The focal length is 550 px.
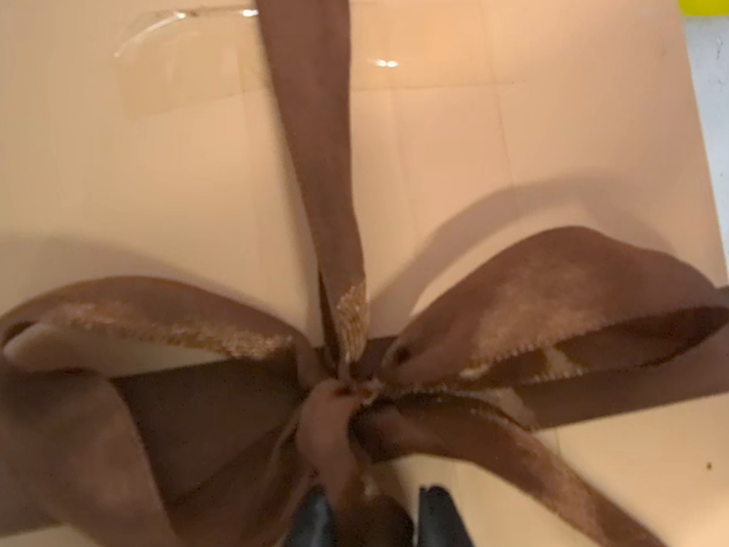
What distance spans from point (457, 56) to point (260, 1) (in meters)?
0.042

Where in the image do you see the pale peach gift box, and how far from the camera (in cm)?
(88, 60), 9.9 cm

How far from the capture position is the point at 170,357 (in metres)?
0.097

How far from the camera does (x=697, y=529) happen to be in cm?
11.9

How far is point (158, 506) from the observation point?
3.59 inches

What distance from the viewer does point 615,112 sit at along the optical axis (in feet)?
0.392

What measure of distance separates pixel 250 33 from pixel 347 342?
58mm

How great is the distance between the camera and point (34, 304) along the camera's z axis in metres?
0.090

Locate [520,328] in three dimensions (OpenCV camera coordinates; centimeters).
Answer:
(2.8, 0.9, 9.9)

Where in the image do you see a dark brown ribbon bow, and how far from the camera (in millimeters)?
[344,402], 97 millimeters

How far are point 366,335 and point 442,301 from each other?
0.015m

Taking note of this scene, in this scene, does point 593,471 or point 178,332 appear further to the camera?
point 593,471

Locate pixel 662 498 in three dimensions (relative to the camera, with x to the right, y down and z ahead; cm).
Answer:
(6.2, 4.3, 11.7)

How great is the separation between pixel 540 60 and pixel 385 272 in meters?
0.057

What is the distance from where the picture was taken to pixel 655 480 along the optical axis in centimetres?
11.7

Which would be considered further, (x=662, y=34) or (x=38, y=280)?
(x=662, y=34)

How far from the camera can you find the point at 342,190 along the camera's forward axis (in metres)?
0.104

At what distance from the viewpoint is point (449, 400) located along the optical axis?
0.343ft
